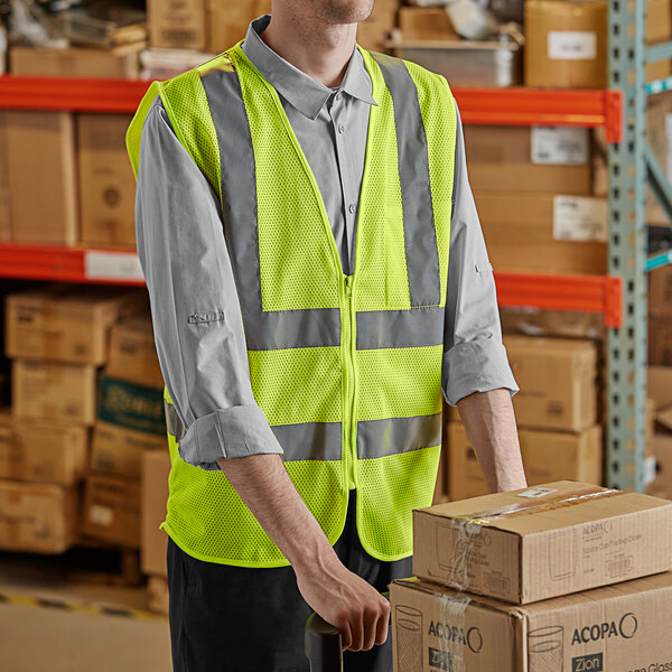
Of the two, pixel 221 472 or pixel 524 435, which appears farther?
pixel 524 435

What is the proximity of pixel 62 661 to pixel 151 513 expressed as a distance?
62 cm

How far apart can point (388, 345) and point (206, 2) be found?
3304 millimetres

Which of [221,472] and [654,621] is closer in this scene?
[654,621]

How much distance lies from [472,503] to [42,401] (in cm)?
469

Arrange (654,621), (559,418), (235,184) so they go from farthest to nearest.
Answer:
(559,418) > (235,184) > (654,621)

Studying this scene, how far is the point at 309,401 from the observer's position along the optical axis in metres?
2.98

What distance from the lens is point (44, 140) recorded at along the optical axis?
21.3ft

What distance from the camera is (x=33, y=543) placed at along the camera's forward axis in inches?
275

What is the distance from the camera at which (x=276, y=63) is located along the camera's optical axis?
2.94 metres

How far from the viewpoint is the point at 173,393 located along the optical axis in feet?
9.06

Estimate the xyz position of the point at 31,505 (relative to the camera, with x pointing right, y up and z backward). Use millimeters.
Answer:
(-1082, -604, -6943)

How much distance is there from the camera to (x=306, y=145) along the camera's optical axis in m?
2.96

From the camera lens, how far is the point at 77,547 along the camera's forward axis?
777 centimetres

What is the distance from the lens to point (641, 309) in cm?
566

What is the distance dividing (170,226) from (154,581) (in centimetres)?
418

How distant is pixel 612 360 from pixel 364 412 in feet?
9.32

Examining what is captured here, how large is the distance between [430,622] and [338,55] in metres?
1.04

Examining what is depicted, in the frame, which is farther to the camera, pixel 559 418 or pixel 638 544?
pixel 559 418

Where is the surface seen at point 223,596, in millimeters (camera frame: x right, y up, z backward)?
(-174, -403, -3018)

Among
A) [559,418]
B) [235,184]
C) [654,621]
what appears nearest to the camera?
[654,621]

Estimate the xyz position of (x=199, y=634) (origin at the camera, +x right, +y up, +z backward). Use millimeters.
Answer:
(-211, -463, -3030)

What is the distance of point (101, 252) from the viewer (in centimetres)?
648
